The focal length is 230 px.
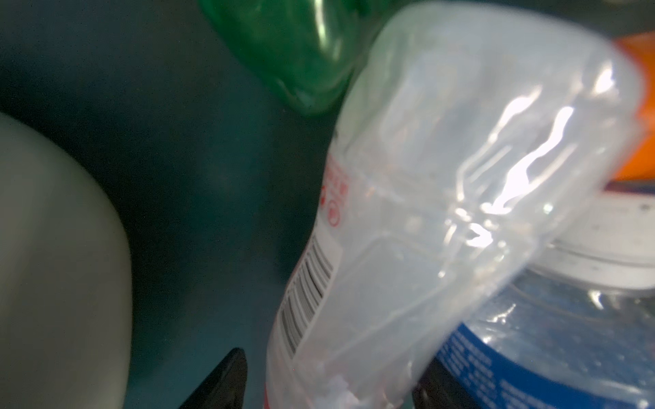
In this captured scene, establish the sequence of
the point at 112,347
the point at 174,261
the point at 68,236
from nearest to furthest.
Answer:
the point at 68,236
the point at 112,347
the point at 174,261

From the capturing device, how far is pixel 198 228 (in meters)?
0.11

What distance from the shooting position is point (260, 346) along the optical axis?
0.436 ft

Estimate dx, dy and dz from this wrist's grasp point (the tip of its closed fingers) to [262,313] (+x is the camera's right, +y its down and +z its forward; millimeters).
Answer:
(-32, -6, 30)

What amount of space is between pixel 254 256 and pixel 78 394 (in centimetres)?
7.8

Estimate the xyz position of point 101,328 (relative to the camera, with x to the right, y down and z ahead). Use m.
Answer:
(-0.084, 0.036, 0.086)

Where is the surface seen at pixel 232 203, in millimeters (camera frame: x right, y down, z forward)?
(-41, -9, 104)

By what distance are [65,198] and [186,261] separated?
0.165 feet

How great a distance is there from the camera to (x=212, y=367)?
0.14 metres

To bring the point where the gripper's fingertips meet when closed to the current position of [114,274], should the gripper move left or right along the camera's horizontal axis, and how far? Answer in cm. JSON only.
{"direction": "left", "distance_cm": 7.8}

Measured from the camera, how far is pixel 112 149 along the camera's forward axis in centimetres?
9.9

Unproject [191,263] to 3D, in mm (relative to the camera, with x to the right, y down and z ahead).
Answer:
(-67, 18, 117)

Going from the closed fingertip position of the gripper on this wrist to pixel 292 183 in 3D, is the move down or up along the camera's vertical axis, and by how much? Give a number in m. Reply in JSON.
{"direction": "up", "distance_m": 0.067}

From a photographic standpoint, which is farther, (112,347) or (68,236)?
(112,347)

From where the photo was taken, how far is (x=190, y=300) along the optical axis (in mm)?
125

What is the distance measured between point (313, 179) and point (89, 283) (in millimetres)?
86

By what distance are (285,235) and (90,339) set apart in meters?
0.08

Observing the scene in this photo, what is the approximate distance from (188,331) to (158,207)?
7.0 cm

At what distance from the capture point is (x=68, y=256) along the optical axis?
7.1 cm

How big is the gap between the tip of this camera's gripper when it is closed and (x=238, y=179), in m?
0.08

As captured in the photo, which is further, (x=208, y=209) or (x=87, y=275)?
(x=208, y=209)

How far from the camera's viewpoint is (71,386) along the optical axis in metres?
0.08

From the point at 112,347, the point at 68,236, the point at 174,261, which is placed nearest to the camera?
the point at 68,236

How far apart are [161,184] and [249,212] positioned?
1.63 inches

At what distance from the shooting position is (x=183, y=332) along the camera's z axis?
13.4cm

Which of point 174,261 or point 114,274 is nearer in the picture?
point 114,274

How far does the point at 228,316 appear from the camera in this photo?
0.13 meters
